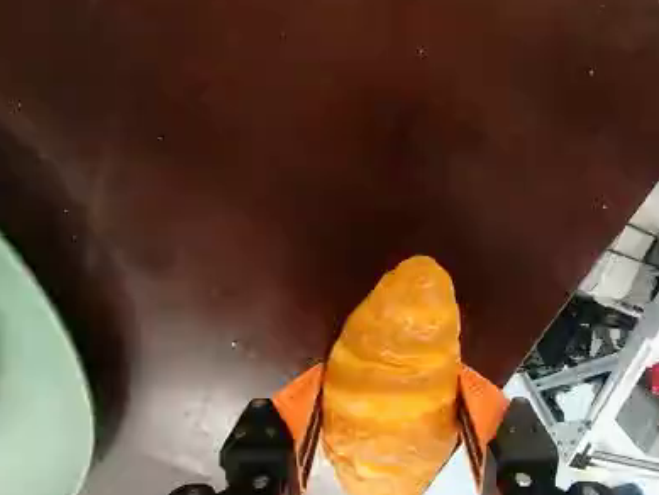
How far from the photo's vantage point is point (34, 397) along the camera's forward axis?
0.215m

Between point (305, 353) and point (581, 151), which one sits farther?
point (305, 353)

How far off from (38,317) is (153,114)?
0.108 metres

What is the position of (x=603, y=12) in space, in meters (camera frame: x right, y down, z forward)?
(0.099, -0.085, 0.148)

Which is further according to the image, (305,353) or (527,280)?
(305,353)

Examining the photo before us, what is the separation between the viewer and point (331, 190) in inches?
6.98

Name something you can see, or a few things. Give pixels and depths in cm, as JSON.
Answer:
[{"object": "green plate", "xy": [19, 456], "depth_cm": 22.5}, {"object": "croissant", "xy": [392, 389], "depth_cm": 15.5}]

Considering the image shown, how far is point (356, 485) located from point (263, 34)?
0.604 feet

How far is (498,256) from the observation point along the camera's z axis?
17.4 cm

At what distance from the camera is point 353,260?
0.183 metres

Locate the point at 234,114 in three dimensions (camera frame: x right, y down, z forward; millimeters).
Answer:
(-36, -50, 175)

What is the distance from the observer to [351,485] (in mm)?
166

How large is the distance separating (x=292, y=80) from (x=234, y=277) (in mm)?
85

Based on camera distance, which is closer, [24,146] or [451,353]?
[451,353]

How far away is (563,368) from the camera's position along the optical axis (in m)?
0.538

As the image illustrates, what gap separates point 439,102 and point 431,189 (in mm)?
32

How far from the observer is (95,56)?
0.579 ft

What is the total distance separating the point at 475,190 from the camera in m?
0.169
